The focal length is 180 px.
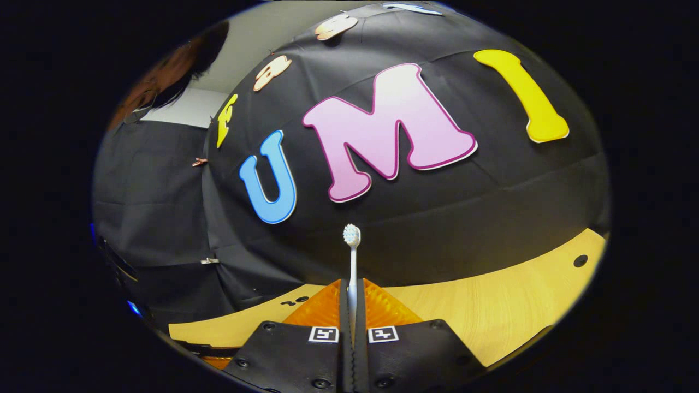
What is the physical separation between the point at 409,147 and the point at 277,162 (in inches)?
15.69

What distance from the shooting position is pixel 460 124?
263 mm

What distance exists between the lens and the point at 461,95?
0.242 m

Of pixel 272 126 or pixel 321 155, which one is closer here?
pixel 321 155

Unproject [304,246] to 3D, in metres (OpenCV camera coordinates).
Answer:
(-0.159, 0.176, 0.579)

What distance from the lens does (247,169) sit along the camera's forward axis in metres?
0.600

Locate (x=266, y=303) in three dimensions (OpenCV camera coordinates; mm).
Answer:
(-338, 467, 536)

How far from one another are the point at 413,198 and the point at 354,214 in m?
0.153

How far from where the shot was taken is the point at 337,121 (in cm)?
39.1

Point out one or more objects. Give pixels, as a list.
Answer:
- toothbrush (352, 256)

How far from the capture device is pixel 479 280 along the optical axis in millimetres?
300

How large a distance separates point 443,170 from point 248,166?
0.652 metres

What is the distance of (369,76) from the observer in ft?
1.074

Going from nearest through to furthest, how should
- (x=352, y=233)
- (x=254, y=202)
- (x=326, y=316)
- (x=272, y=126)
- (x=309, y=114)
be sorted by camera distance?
(x=326, y=316), (x=352, y=233), (x=309, y=114), (x=272, y=126), (x=254, y=202)

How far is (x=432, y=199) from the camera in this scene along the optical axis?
1.086ft

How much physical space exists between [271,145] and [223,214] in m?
0.648

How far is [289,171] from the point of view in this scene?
496mm

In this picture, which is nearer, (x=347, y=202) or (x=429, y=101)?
(x=429, y=101)
